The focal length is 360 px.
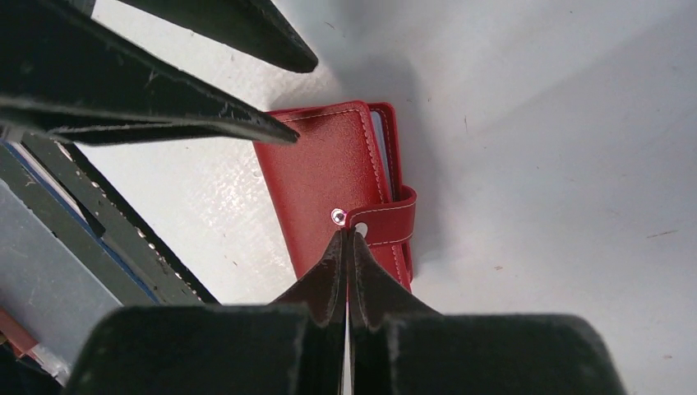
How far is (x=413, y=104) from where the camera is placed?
6.26 inches

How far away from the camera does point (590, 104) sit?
133 millimetres

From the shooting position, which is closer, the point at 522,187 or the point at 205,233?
the point at 522,187

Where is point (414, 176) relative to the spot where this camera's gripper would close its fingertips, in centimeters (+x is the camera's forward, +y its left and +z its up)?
(2.6, -3.3, 2.7)

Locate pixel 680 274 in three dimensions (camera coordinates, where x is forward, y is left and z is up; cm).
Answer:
(14.9, -13.9, -3.2)

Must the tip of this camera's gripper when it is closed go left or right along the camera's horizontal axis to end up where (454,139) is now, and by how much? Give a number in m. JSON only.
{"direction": "right", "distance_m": 0.048}

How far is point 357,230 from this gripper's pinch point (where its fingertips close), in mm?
5

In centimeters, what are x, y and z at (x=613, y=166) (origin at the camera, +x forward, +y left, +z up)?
(14.0, -10.4, 1.2)

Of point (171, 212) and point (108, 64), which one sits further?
point (171, 212)

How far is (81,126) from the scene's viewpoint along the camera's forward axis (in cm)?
10.5

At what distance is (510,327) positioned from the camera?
3.2 centimetres

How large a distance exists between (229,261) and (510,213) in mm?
200

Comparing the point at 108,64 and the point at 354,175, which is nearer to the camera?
the point at 108,64

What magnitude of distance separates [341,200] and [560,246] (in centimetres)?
10.4

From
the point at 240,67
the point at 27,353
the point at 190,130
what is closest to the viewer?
the point at 190,130

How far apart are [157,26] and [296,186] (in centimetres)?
11.9

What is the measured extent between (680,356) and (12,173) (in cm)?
50.7

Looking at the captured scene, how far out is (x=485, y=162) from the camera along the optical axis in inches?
6.25

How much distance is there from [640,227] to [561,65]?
7.6cm

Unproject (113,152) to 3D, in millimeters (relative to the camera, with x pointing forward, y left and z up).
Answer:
(263, 178, 34)

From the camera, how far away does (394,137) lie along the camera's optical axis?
0.164 metres

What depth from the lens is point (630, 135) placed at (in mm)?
133

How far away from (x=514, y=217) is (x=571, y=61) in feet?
0.229

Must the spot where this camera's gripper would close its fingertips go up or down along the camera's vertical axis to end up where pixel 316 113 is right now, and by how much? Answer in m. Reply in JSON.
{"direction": "up", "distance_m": 0.054}

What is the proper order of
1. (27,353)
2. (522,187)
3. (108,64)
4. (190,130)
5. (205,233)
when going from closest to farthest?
(108,64)
(190,130)
(522,187)
(205,233)
(27,353)

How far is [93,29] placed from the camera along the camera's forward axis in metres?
0.071

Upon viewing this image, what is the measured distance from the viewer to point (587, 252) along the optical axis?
0.160 metres
